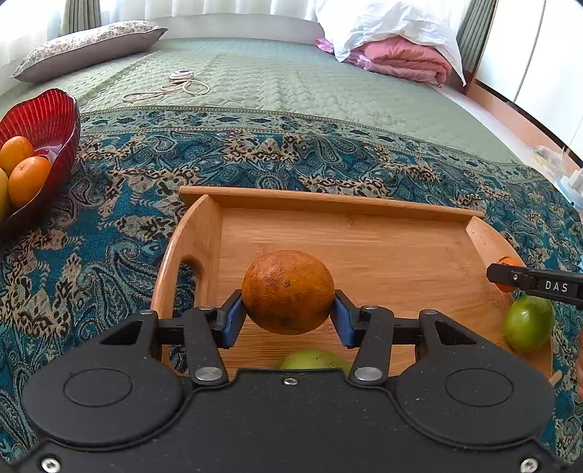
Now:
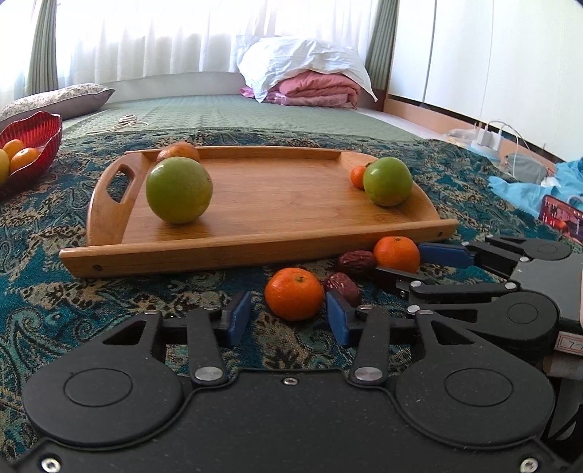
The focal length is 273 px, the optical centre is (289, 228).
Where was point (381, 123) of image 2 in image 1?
[473, 120]
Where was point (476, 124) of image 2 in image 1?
[564, 149]
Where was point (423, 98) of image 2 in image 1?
[514, 98]
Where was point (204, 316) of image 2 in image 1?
on the gripper
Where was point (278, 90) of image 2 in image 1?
[362, 52]
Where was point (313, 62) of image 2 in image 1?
[405, 28]
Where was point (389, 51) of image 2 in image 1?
[484, 34]
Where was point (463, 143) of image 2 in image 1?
[549, 170]
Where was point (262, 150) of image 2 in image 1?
[387, 208]
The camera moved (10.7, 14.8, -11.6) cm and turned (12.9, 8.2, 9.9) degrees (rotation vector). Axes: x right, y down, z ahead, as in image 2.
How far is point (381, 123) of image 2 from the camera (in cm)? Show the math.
In image 1: (473, 120)
Lens distortion: too large to triangulate
Estimated depth: about 107.7 cm
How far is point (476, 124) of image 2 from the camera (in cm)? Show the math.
In image 1: (564, 149)
Lens distortion: too large to triangulate
Estimated depth: about 100.2 cm
